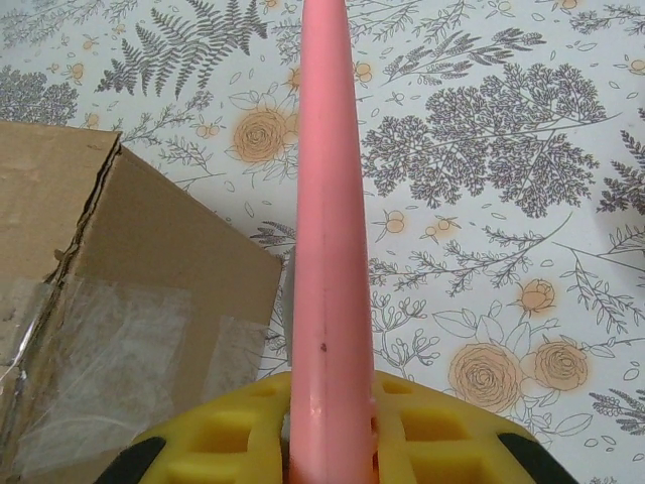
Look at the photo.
Estimate the distance from the camera to the spot at (398, 87). A rough figure will do. 28 cm
Estimate the distance from the camera to the spot at (376, 227). A rough figure will do. 26 cm
Estimate the distance from the camera to the spot at (264, 295). A rough figure will do. 24 cm
Estimate the distance from the camera to the spot at (80, 366). A rough figure will do. 11 cm
Estimate the distance from the camera to the spot at (549, 376). A rough figure will do. 22 cm
Estimate the distance from the camera to the spot at (378, 234). A rough figure will do. 26 cm
distance from camera to the spot at (104, 157)? A rough figure will do. 11 cm
Between the spot at (104, 157) and the spot at (549, 376), what's the distance? A rough figure will do. 24 cm
